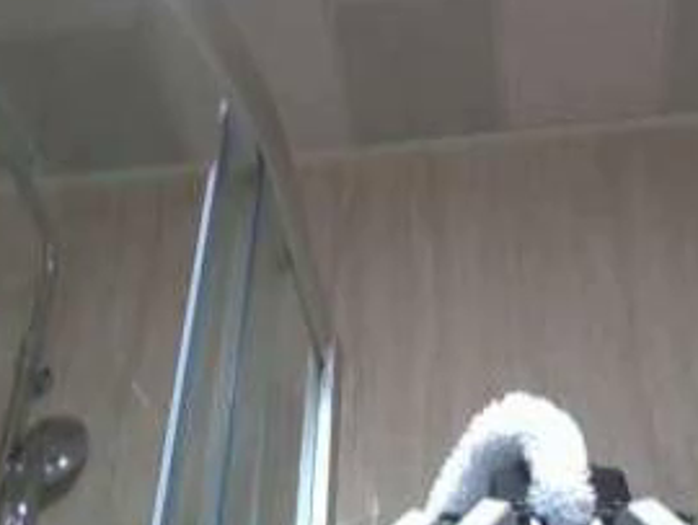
Point x=319, y=236 has a depth from the camera of 1.50 m.
Straight-line distance, point x=228, y=523 to point x=319, y=236: 0.64 m.
Comparing point x=691, y=107 and point x=228, y=523, the more distant object is point x=691, y=107.
The real-world distance between point x=691, y=107 and point x=544, y=265 is approximately 0.37 m.
Measured from the camera, point x=373, y=278 is 1.45 m away.
